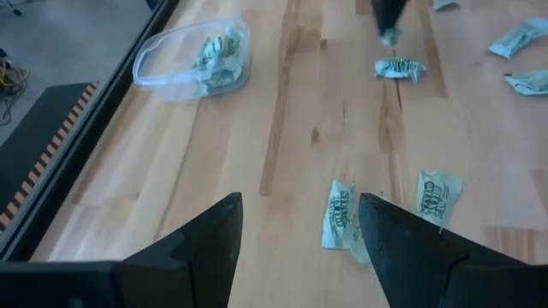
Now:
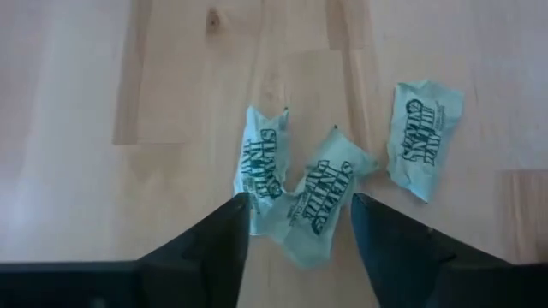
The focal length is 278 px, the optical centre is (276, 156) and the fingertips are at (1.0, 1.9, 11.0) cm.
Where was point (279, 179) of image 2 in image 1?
[349, 218]
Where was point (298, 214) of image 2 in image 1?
[358, 236]
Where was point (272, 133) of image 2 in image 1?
[346, 193]
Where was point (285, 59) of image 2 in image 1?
[354, 155]
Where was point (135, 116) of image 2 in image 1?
[271, 181]
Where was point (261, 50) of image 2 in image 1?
[341, 149]
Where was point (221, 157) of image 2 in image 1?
[317, 206]
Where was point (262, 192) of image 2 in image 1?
[339, 224]
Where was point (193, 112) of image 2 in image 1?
[303, 181]
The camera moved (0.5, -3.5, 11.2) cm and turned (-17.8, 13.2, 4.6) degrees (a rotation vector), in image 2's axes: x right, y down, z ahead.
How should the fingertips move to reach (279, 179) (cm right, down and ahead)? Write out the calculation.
In image 1: (349, 218)
Lens distortion: small
With the camera's turn undone = (349, 218) rotated by (17.8, -13.2, -4.6) degrees = (283, 126)
Shift in y = 126 − 179 = -53 px
Pixels from centre = 126 − 156 = -30 px
Depth = (focal length × move down − pixels from centre × move ahead) / shift = (278 × (-3.5) − (-30) × 11.2) / (-53) = (-973 − (-336)) / (-53) = -637 / (-53) = 12.0 cm
Right of the camera = (x − centre x) × depth / focal length = (279 − 276) × 12.0 / 278 = 0.1 cm
Down from the camera = (y − centre y) × depth / focal length = (179 − 156) × 12.0 / 278 = 1.0 cm
From the fingertips = (right, down, depth) − fingertips = (0.1, 1.0, 12.0) − (1.0, 1.9, 11.0) = (-0.9, -0.9, 1.0) cm
Between the fingers? maybe
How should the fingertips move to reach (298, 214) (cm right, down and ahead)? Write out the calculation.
In image 1: (358, 236)
Lens distortion: small
With the camera's turn undone = (358, 236) rotated by (17.8, -13.2, -4.6) degrees = (292, 142)
Shift in y = 142 − 214 = -72 px
Pixels from centre = 142 − 156 = -14 px
Depth = (focal length × move down − pixels from centre × move ahead) / shift = (278 × (-3.5) − (-14) × 11.2) / (-72) = (-973 − (-156.8)) / (-72) = -816.2 / (-72) = 11.3 cm
Right of the camera = (x − centre x) × depth / focal length = (298 − 276) × 11.3 / 278 = 0.9 cm
Down from the camera = (y − centre y) × depth / focal length = (214 − 156) × 11.3 / 278 = 2.4 cm
From the fingertips = (right, down, depth) − fingertips = (0.9, 2.4, 11.3) − (1.0, 1.9, 11.0) = (-0.1, 0.5, 0.3) cm
Between the fingers? yes
